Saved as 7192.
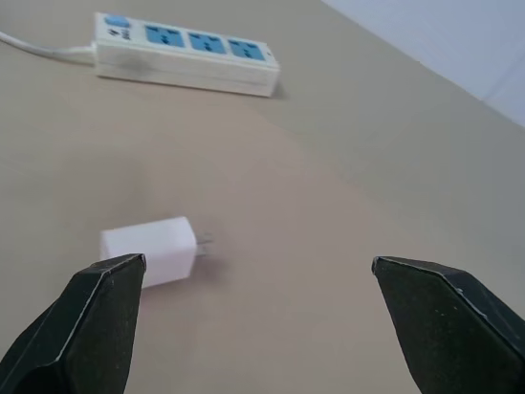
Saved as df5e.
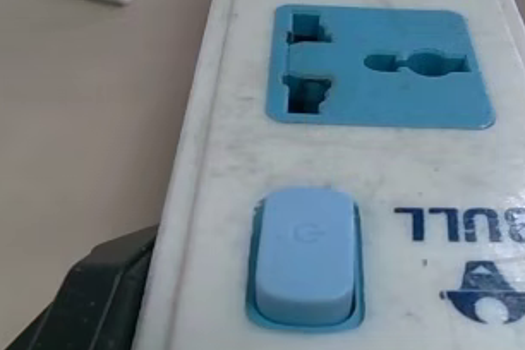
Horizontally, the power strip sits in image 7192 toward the left.
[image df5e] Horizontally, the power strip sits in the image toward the right.
